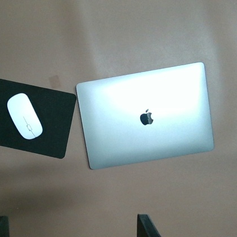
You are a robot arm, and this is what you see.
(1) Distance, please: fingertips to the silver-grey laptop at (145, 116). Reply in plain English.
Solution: Straight-line range from the fingertips to the silver-grey laptop at (145, 116): 0.402 metres.
